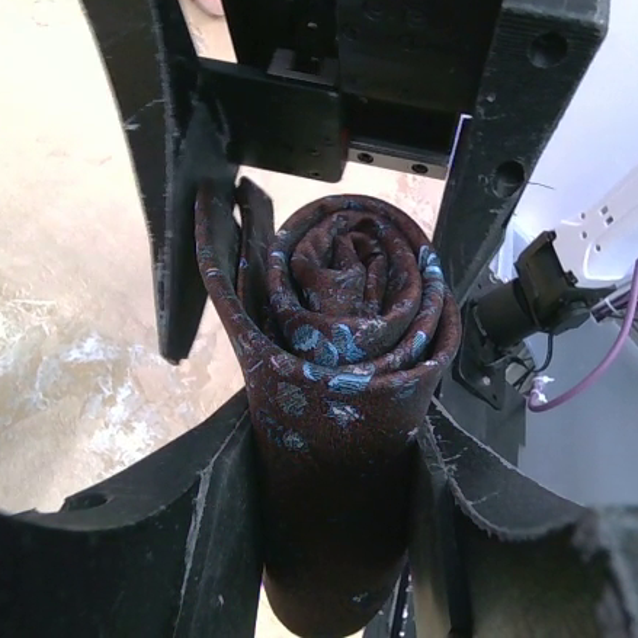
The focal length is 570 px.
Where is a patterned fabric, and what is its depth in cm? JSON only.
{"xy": [340, 314], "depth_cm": 10.5}
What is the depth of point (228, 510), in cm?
8.8
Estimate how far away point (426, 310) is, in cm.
11.2
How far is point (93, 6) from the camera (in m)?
0.133
